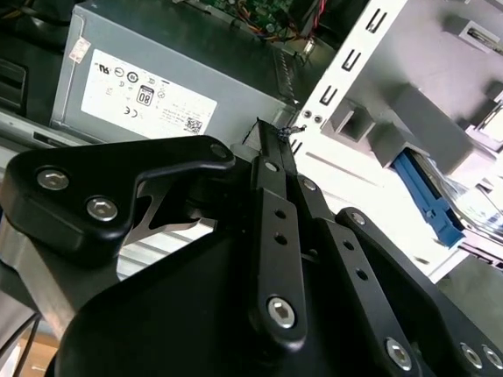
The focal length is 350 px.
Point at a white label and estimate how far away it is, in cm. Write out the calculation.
Pixel: (125, 96)
Edge pixels: (87, 79), (205, 130)
Size in pixels = sqrt((205 - 87)**2 + (130 - 79)**2) = 129 px
True size ~ 7.7 cm
Depth = focal length * true size / size in pixels = 350 * 7.7 / 129 = 20.9 cm
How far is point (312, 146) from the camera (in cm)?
40.5
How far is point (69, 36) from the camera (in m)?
0.195
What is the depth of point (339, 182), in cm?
43.0
